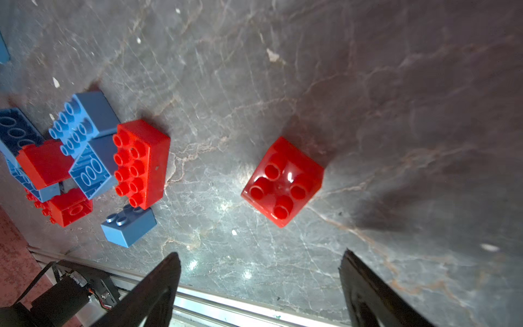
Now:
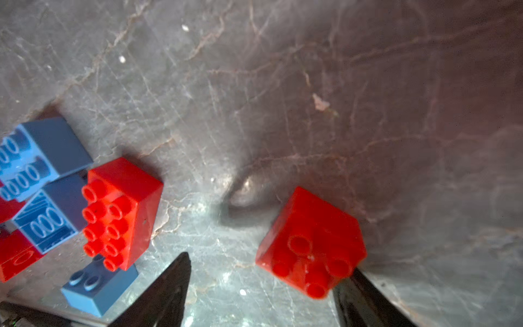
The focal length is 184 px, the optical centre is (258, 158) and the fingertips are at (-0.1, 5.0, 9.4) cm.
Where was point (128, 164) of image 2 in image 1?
[145, 123]
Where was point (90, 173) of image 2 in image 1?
[118, 126]
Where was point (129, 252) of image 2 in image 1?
[146, 191]
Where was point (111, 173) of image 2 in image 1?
[132, 126]
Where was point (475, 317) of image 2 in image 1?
[418, 239]
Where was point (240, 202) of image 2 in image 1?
[224, 147]
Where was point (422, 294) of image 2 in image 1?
[372, 220]
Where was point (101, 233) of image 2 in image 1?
[127, 176]
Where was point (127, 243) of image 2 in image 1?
[144, 184]
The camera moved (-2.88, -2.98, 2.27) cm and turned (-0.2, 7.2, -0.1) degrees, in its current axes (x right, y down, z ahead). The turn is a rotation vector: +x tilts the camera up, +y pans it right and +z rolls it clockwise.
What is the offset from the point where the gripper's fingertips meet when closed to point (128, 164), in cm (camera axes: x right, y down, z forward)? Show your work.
Same point in image 1: (145, 123)
Lens distortion: small
Corrected for the turn = (145, 123) rotated by (0.2, -7.2, 0.1) degrees = (110, 119)
Shift in y = 119 - 164 = -45 px
Pixels from centre = 119 - 158 = -39 px
Depth = (focal length * move down - pixels from centre * move ahead) / shift = (184 * (-2.98) - (-39) * 2.27) / (-45) = (-548.32 - (-88.53)) / (-45) = -459.79 / (-45) = 10.2 cm
Right of the camera = (x - centre x) * depth / focal length = (128 - 258) * 10.2 / 184 = -7.2 cm
Down from the camera = (y - centre y) * depth / focal length = (164 - 158) * 10.2 / 184 = 0.3 cm
Offset = (right, down, depth) - fingertips = (-7.2, 0.3, 10.2) - (-0.1, 5.0, 9.4) = (-7.1, -4.7, 0.8) cm
Between the fingers? no
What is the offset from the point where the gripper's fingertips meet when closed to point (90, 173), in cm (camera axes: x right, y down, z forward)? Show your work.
Same point in image 1: (118, 126)
Lens distortion: small
Corrected for the turn = (118, 126) rotated by (0.2, -7.2, 0.1) degrees = (77, 121)
Shift in y = 121 - 173 = -52 px
Pixels from centre = 121 - 158 = -37 px
Depth = (focal length * move down - pixels from centre * move ahead) / shift = (184 * (-2.98) - (-37) * 2.27) / (-52) = (-548.32 - (-83.99)) / (-52) = -464.33 / (-52) = 8.9 cm
Right of the camera = (x - centre x) * depth / focal length = (90 - 258) * 8.9 / 184 = -8.1 cm
Down from the camera = (y - centre y) * depth / focal length = (173 - 158) * 8.9 / 184 = 0.7 cm
Offset = (right, down, depth) - fingertips = (-8.1, 0.7, 8.9) - (-0.1, 5.0, 9.4) = (-8.0, -4.3, -0.5) cm
Between the fingers? no
